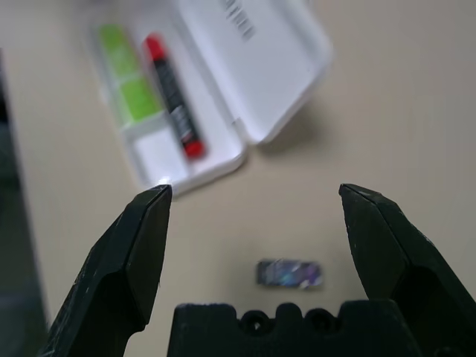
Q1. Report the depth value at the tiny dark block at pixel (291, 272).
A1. ~203 mm

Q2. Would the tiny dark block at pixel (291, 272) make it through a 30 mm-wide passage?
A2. Yes

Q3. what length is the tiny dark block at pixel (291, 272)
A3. ~47 mm

